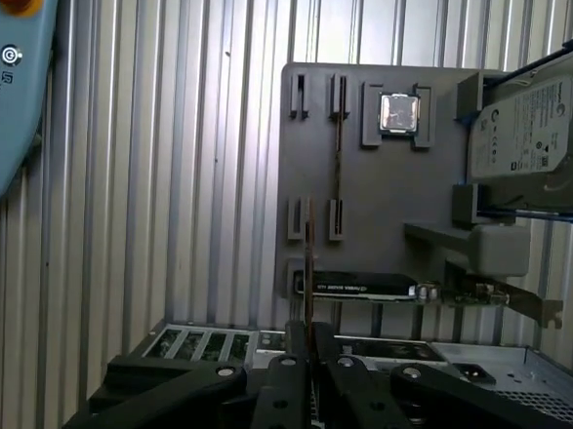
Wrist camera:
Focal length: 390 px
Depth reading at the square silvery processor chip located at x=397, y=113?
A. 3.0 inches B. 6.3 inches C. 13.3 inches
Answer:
C. 13.3 inches
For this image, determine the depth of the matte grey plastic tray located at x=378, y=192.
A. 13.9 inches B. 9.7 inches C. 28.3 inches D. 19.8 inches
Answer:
A. 13.9 inches
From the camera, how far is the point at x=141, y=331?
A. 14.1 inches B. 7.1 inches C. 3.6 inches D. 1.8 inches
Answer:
A. 14.1 inches
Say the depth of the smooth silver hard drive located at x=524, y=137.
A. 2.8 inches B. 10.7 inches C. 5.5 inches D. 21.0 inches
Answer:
B. 10.7 inches
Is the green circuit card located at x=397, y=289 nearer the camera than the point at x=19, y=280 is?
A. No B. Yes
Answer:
B. Yes
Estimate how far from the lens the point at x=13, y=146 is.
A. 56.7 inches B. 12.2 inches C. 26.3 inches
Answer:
B. 12.2 inches
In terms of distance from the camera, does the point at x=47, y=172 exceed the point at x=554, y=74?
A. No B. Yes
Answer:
B. Yes
